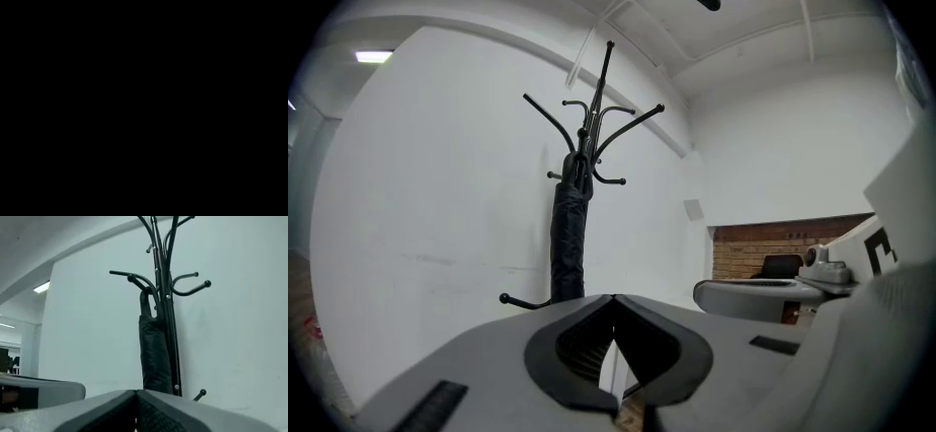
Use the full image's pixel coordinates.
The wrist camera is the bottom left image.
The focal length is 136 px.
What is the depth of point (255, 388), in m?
0.47
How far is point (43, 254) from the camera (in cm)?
154.6
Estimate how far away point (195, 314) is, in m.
0.68
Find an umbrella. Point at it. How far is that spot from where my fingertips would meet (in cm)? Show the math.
Where the fingertips would meet: at (127, 383), depth ≈ 10.7 cm
Umbrella: at (154, 347), depth ≈ 30.3 cm
Ahead = object depth - fingertip depth = 30.3 - 10.7 = 19.6 cm
Right of the fingertips ≈ 4.7 cm
Down from the fingertips ≈ 1.0 cm
Total distance = sqrt(ahead^2 + right^2 + down^2) = sqrt(19.6^2 + 4.7^2 + 1.0^2) = 20.2 cm
